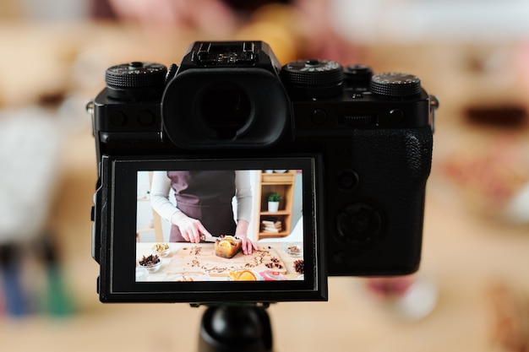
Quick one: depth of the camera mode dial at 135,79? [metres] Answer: 0.36 metres.
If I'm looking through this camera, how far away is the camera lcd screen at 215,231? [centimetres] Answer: 36 centimetres.
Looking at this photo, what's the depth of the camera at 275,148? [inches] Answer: 14 inches.
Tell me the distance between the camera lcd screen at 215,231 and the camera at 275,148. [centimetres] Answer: 4 centimetres.
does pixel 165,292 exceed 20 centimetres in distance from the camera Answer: Yep.
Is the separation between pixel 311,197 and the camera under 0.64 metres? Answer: Yep.
